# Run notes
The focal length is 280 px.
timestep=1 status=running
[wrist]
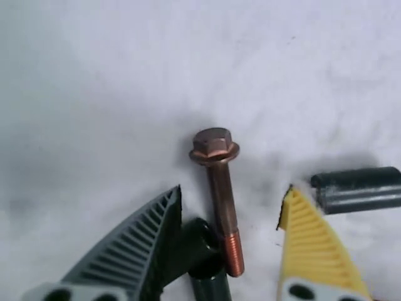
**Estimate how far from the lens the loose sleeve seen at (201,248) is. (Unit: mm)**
Depth: 127 mm.

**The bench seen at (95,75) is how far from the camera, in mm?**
About 119 mm from the camera.

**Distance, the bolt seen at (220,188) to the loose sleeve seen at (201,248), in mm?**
29 mm or so.

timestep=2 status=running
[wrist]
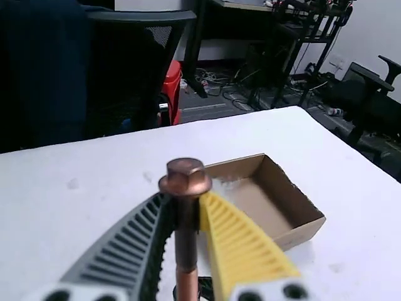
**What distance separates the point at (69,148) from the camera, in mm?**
I'd say 486 mm.

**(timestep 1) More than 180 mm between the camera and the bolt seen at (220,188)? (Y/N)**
N.

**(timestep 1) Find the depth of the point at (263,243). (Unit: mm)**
Around 144 mm.

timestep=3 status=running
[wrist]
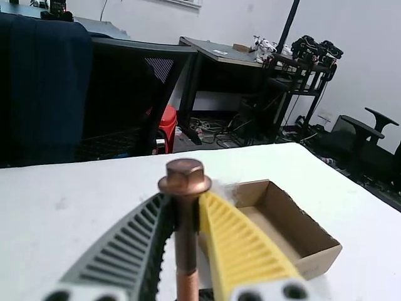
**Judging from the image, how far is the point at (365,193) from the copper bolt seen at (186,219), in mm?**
~605 mm

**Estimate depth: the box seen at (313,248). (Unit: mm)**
It's about 393 mm away.

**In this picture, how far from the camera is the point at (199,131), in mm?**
It's 2282 mm away.

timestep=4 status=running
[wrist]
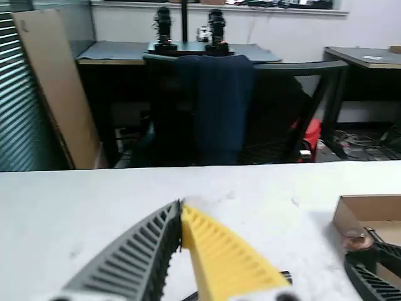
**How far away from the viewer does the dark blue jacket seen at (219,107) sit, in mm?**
Depth: 622 mm.

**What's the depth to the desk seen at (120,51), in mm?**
About 1494 mm from the camera.

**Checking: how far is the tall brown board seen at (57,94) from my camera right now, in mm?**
1045 mm, roughly.

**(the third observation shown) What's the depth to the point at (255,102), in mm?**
Depth: 2474 mm.

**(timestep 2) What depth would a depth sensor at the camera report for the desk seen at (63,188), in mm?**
The camera is 416 mm from the desk seen at (63,188).

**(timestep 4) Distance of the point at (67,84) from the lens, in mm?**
That's 1153 mm.

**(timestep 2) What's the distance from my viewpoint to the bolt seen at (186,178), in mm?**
The depth is 113 mm.

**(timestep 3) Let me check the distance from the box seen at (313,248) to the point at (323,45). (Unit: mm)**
Roughly 1967 mm.

